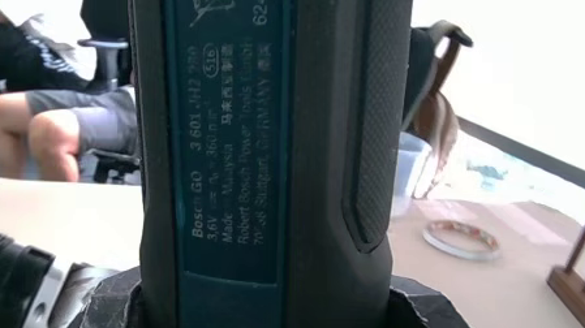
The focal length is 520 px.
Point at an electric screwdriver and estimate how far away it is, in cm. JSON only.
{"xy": [271, 37], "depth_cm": 5.8}
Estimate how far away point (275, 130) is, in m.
0.060
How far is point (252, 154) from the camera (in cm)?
6.1
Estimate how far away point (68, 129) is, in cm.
152.8
